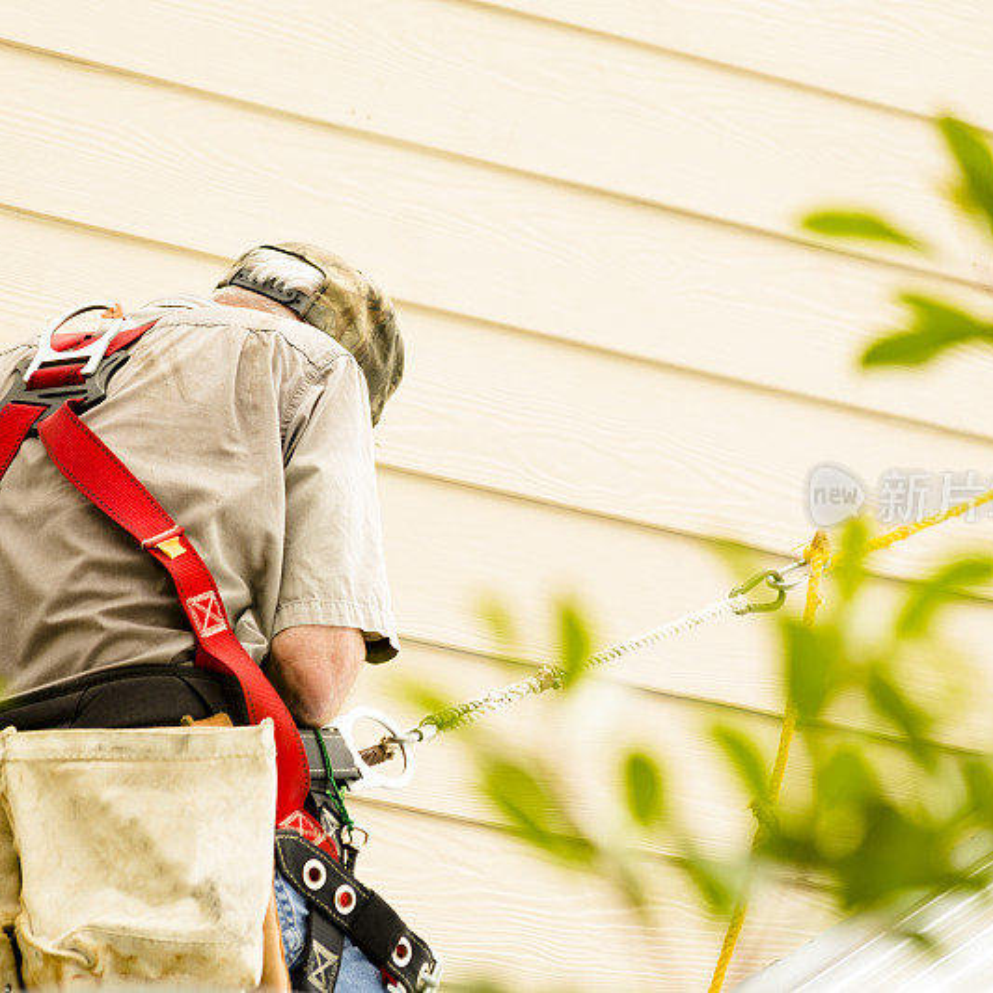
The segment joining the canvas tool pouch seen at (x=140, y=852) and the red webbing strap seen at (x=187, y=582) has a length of 0.9 feet.
